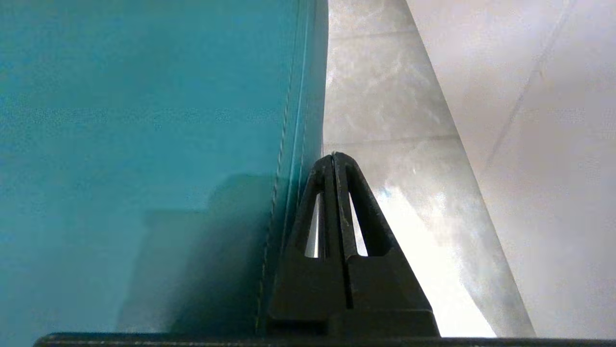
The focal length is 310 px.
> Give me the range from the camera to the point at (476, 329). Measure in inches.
about 23.5 in
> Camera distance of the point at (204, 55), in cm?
about 20.1 cm
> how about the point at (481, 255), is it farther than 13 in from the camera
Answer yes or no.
yes
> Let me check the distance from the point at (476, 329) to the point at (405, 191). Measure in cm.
about 33.5 cm
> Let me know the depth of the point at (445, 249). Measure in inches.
about 27.3 in
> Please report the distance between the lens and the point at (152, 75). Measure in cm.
about 20.0 cm
